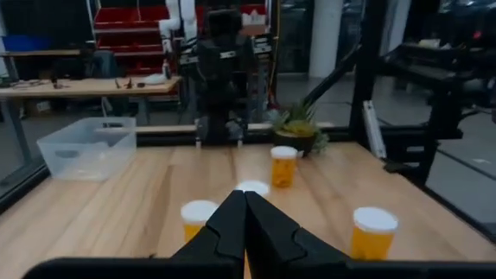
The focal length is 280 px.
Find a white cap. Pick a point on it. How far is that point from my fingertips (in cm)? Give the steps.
Where the fingertips would meet: at (248, 206), depth ≈ 11.0 cm
White cap: at (374, 219), depth ≈ 31.5 cm
Forward = object depth - fingertip depth = 31.5 - 11.0 = 20.5 cm
Right of the fingertips ≈ 16.2 cm
Down from the fingertips ≈ 5.2 cm
Distance = √(forward² + right² + down²) = √(20.5² + 16.2² + 5.2²) = 26.6 cm
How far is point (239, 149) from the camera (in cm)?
69.5
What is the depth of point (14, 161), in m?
2.546
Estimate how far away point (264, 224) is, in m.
0.076
